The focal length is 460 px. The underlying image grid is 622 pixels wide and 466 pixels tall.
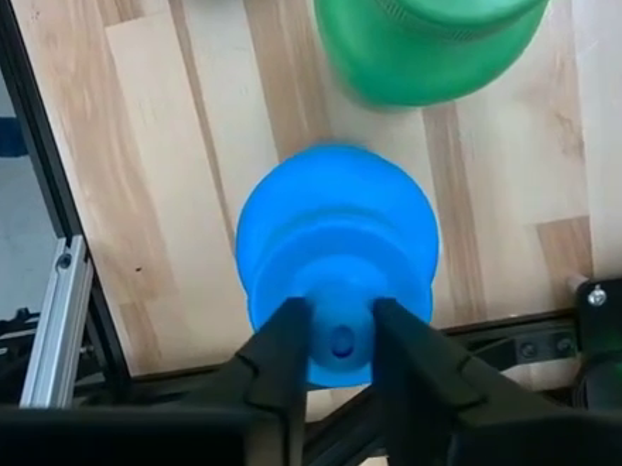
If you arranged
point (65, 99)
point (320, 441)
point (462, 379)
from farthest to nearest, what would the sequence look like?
point (65, 99)
point (320, 441)
point (462, 379)

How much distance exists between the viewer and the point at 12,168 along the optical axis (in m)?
1.089

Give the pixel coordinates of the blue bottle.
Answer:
(337,252)

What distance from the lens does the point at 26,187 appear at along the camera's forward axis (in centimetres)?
109.4

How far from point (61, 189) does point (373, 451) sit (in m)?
0.259

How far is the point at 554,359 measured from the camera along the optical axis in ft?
0.924

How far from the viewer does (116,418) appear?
1.37 inches

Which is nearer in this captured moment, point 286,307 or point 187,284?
point 286,307

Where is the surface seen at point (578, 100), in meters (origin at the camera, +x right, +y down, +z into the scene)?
(0.153, -0.075, 0.268)

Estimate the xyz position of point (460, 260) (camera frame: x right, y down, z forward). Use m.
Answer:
(0.094, 0.018, 0.295)

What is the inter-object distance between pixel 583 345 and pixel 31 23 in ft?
1.286

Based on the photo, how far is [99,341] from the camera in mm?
323

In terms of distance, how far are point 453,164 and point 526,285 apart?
0.300ft

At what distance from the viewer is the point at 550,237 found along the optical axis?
0.941 ft

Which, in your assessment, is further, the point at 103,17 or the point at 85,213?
the point at 85,213

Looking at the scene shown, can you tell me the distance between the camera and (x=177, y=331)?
0.324 metres

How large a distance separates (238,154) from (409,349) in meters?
0.234

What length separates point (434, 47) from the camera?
0.472 feet
